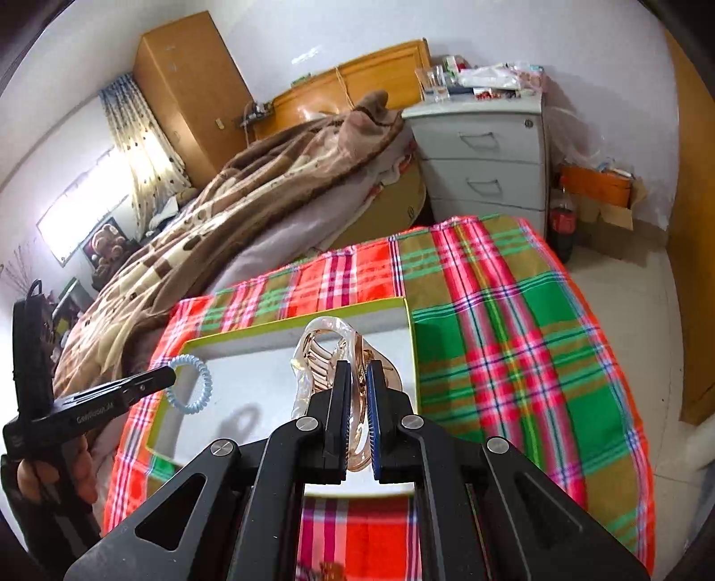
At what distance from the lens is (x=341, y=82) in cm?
103.8

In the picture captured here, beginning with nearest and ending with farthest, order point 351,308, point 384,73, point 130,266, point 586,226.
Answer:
point 351,308, point 586,226, point 384,73, point 130,266

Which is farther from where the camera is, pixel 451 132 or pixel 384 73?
pixel 384 73

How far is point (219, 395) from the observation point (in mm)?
258

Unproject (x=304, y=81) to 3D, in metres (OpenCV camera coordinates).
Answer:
(-0.282, -1.219, 1.158)

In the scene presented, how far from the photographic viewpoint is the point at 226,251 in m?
0.545

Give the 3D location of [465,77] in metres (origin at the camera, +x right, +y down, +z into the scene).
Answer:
(0.353, -0.714, 0.614)

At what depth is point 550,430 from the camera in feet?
0.437

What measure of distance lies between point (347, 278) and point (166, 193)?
2550mm

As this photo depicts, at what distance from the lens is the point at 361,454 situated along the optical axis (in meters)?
0.112

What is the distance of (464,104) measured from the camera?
54.4 cm

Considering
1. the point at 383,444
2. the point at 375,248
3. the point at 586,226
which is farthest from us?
the point at 586,226

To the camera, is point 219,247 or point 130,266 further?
point 130,266

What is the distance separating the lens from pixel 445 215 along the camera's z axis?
2.779 ft

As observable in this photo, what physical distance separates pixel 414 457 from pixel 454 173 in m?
0.819

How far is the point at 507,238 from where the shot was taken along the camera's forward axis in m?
0.266

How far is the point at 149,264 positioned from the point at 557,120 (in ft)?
5.222

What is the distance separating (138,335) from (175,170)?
225.9cm

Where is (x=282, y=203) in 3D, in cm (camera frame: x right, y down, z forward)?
(-16.8, -22.3, 58.9)

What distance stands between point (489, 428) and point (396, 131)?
2.564 ft

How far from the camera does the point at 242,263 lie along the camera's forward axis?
54.3cm

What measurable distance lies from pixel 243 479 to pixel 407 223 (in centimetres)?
83.5

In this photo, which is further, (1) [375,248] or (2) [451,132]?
(2) [451,132]
